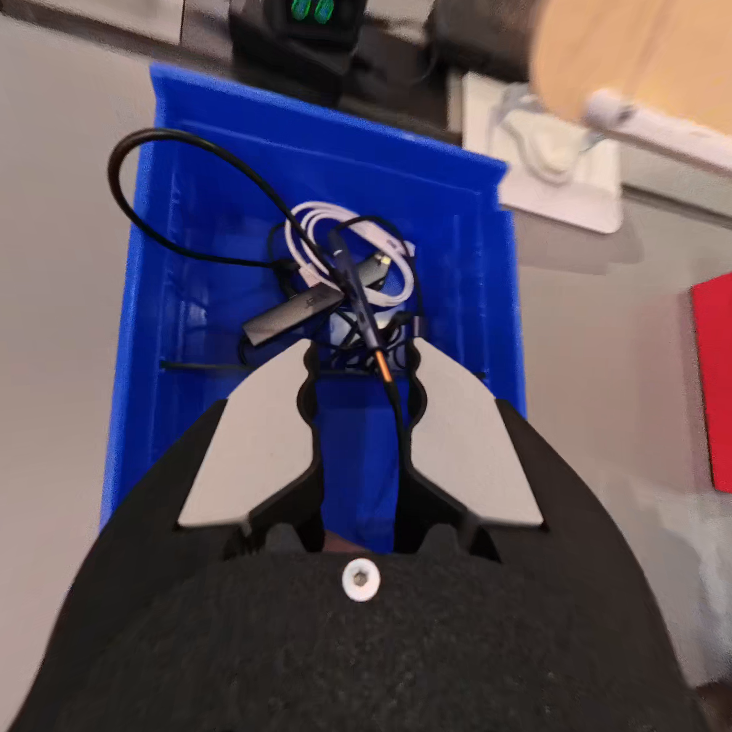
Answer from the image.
Which sits in front relative to the camera, point (625, 467) or point (6, 685)?
point (6, 685)
Compare point (570, 471) with the slim dark grey metal bar at (293, 313): which one is closer to the camera?
point (570, 471)
What's the distance to point (498, 275) from the camera position? Roughly is fine.
8 in
Which is further off, point (464, 144) or point (93, 163)?
point (464, 144)
